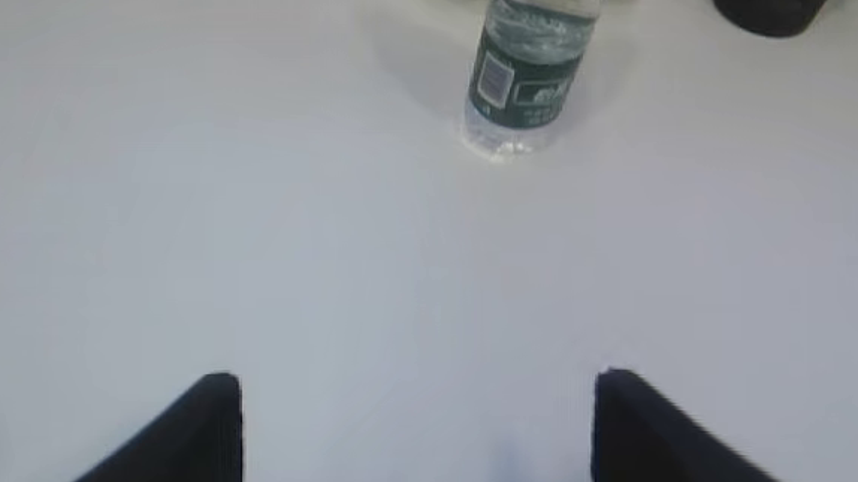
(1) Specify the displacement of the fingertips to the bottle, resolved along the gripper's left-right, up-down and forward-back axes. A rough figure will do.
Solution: right by 3in, up by 2in, forward by 11in
